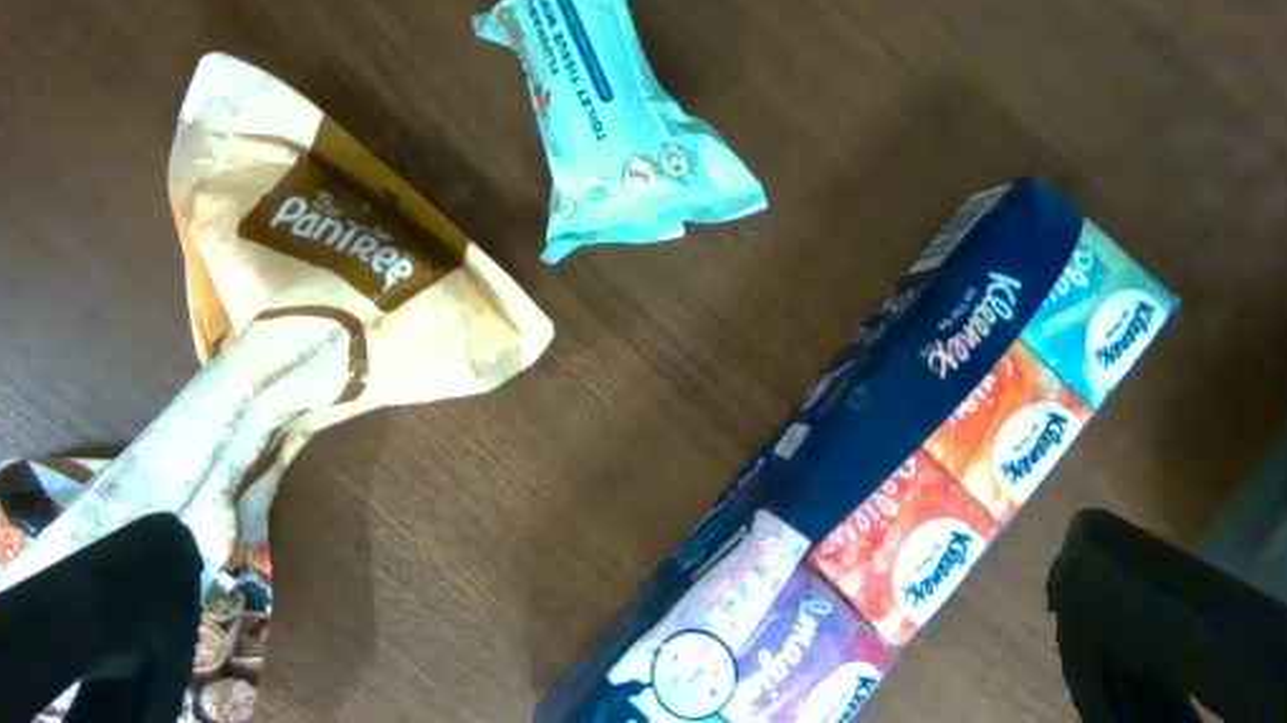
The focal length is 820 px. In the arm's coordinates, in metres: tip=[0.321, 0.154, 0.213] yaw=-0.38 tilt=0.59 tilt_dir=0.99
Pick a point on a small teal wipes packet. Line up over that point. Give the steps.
Small teal wipes packet: pixel (648, 175)
Going straight down, the gripper lands at: (577, 425)
Offset right in the picture ≈ 0.021 m
Offset up in the picture ≈ 0.087 m
Picture right, in the arm's axes = (cos(yaw), sin(yaw)) = (cos(-0.38), sin(-0.38)) = (0.929, -0.371)
Picture up, in the arm's axes = (-sin(yaw), cos(yaw)) = (0.371, 0.929)
Move = offset right × picture right + offset up × picture up = 0.021 × (0.929, -0.371) + 0.087 × (0.371, 0.929) = (0.052, 0.073) m
Target = tip + move = (0.321, 0.154) + (0.052, 0.073) = (0.373, 0.227) m
Length of the move = √(0.052² + 0.073²) = 0.090 m
Already lined up (within 0.02 m)? 0.090 ≥ 0.02, so no
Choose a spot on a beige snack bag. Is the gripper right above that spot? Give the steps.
Beige snack bag: pixel (362, 317)
Going straight down, the gripper lands at: (577, 425)
Offset right in the picture ≈ -0.072 m
Offset up in the picture ≈ 0.038 m
Picture right, in the arm's axes = (cos(yaw), sin(yaw)) = (cos(-0.38), sin(-0.38)) = (0.929, -0.371)
Picture up, in the arm's axes = (-sin(yaw), cos(yaw)) = (0.371, 0.929)
Move = offset right × picture right + offset up × picture up = -0.072 × (0.929, -0.371) + 0.038 × (0.371, 0.929) = (-0.053, 0.062) m
Target = tip + move = (0.321, 0.154) + (-0.053, 0.062) = (0.268, 0.216) m
Length of the move = √((-0.053)² + 0.062²) = 0.082 m
Lined up (within 0.02 m)? 0.082 ≥ 0.02, so no
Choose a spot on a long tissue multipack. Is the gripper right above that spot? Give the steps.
Long tissue multipack: pixel (828, 554)
Going straight down, the gripper lands at: (577, 425)
Offset right in the picture ≈ 0.080 m
Offset up in the picture ≈ -0.038 m
Picture right, in the arm's axes = (cos(yaw), sin(yaw)) = (cos(-0.38), sin(-0.38)) = (0.929, -0.371)
Picture up, in the arm's axes = (-sin(yaw), cos(yaw)) = (0.371, 0.929)
Move = offset right × picture right + offset up × picture up = 0.080 × (0.929, -0.371) + (-0.038) × (0.371, 0.929) = (0.060, -0.065) m
Target = tip + move = (0.321, 0.154) + (0.060, -0.065) = (0.381, 0.089) m
Length of the move = √(0.060² + (-0.065)²) = 0.088 m
Lined up (within 0.02 m)? 0.088 ≥ 0.02, so no
